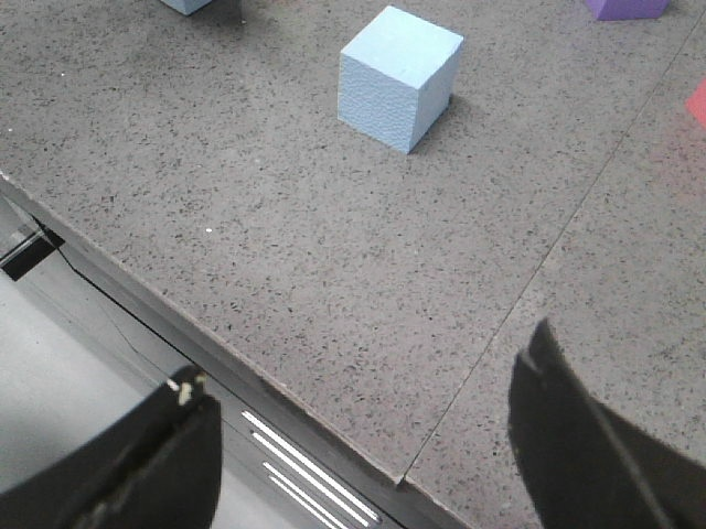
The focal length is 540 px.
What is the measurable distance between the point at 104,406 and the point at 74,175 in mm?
899

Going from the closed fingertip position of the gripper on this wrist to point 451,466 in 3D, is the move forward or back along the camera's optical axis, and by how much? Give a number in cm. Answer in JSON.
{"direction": "forward", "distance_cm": 15.6}

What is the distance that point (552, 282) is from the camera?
332mm

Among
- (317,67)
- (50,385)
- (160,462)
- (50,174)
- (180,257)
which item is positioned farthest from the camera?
(50,385)

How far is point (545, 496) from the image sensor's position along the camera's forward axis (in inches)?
3.85

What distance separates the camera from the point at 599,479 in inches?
3.04

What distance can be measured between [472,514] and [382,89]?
247 millimetres

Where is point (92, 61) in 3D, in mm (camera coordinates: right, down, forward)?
(-194, -144, 413)

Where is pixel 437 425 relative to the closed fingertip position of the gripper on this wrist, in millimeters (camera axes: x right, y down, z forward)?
(42, 58, 166)

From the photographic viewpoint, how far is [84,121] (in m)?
0.381

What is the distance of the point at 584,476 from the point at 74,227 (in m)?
0.327

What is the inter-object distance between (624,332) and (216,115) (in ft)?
0.992

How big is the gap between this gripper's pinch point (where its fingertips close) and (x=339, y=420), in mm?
174

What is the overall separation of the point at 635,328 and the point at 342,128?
229 millimetres

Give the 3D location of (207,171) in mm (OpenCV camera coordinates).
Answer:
(-95, -54, 363)

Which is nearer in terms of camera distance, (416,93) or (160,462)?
(160,462)

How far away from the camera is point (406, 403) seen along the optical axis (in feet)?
0.943

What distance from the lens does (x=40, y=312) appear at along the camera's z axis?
3.991ft

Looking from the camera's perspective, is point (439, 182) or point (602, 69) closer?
point (439, 182)

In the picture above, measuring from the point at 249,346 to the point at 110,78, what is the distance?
9.50 inches

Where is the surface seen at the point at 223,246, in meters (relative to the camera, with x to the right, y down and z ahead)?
(-0.077, -0.003, 0.333)

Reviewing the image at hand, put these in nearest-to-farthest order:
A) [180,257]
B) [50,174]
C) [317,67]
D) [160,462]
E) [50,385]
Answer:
1. [160,462]
2. [180,257]
3. [50,174]
4. [317,67]
5. [50,385]

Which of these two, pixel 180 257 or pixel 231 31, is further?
pixel 231 31

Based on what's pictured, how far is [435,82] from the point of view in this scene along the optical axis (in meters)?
0.348

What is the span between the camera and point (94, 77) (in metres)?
0.404

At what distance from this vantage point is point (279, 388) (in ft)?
0.953

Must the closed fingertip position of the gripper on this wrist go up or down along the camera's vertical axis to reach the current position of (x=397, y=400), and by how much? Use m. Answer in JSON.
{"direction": "down", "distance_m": 0.047}
